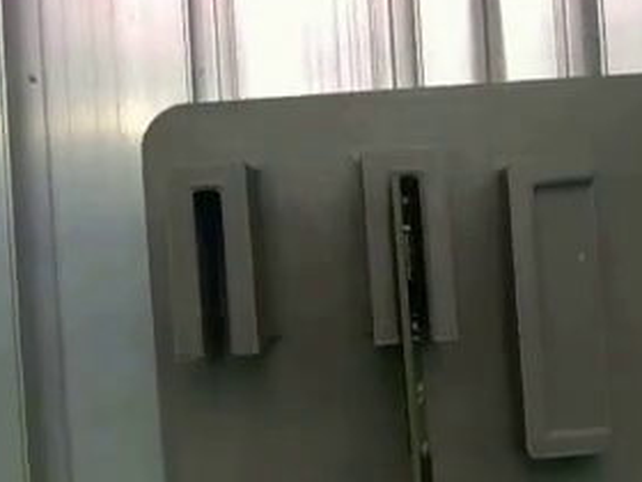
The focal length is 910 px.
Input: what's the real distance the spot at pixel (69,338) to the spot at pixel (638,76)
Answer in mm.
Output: 131
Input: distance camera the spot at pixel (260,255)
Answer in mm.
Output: 174
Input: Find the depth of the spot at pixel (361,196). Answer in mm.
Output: 184
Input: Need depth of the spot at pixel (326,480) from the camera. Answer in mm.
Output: 185
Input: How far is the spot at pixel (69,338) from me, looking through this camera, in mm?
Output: 196
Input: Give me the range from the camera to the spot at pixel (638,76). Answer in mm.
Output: 181
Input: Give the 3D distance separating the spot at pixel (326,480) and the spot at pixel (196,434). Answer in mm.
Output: 28
